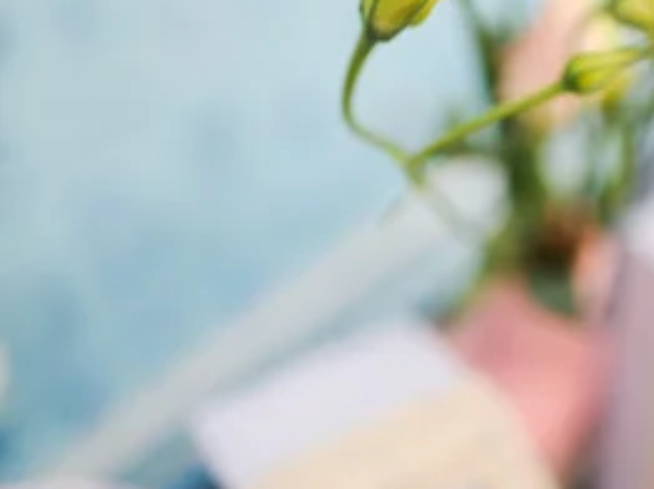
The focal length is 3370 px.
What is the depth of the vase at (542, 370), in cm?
71.7
